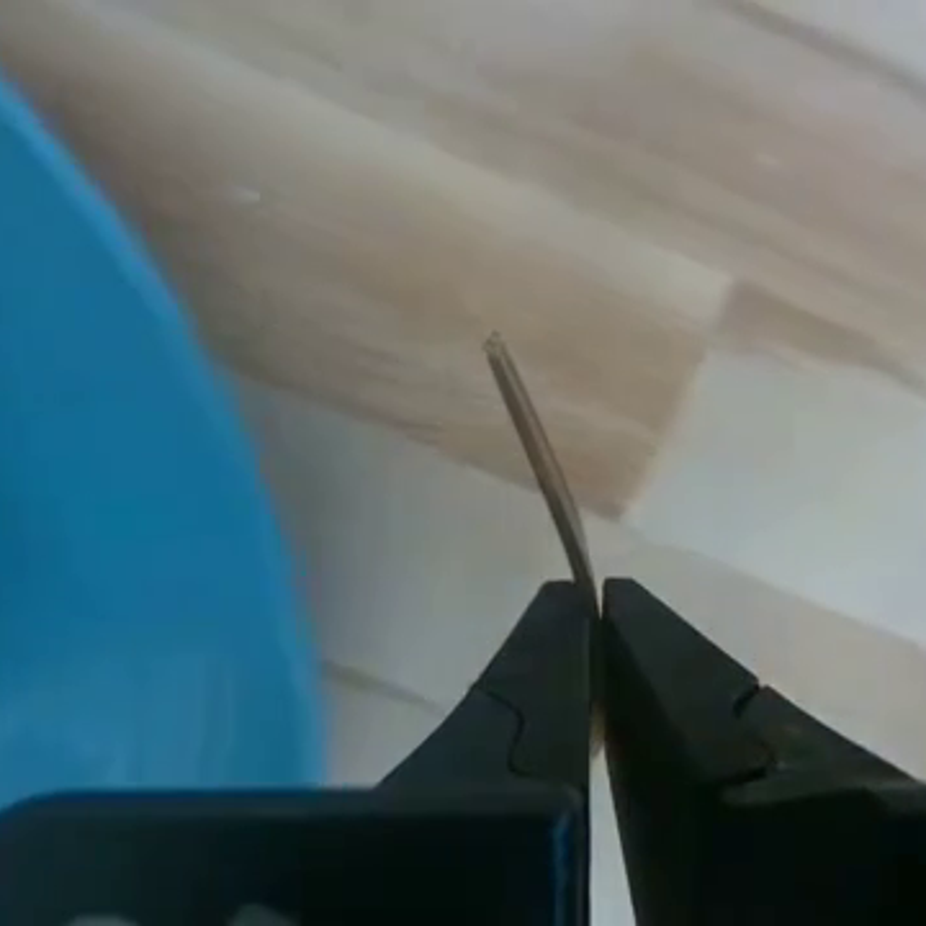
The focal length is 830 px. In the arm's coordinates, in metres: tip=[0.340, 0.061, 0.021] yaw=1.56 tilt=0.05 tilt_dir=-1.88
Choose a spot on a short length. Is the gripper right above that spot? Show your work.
Short length: at (528, 423)
Where the gripper would land: (580, 510)
Error right in the image ≈ -0.009 m
Error up in the image ≈ 0.015 m
Image right, in the arm's axes = (cos(yaw), sin(yaw)) = (cos(1.56), sin(1.56)) = (0.011, 1.000)
Image up, in the arm's axes = (-sin(yaw), cos(yaw)) = (-1.000, 0.011)
Move = error right · image right + error up · image up = -0.009 · (0.011, 1.000) + 0.015 · (-1.000, 0.011) = (-0.015, -0.009) m
Target = tip + move = (0.340, 0.061) + (-0.015, -0.009) = (0.325, 0.052) m
Length of the move = √((-0.015)² + (-0.009)²) = 0.017 m
Lined up (within 0.02 m)? 0.017 < 0.02, so yes
